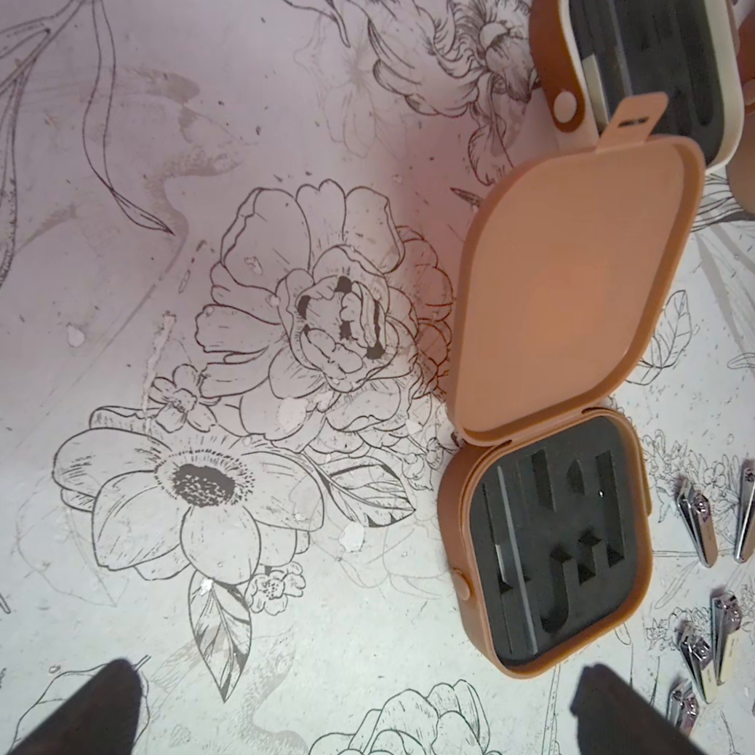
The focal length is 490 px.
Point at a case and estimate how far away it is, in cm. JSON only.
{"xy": [581, 230], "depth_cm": 18.2}
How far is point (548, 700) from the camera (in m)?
0.26
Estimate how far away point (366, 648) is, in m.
0.22
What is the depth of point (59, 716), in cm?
7.8
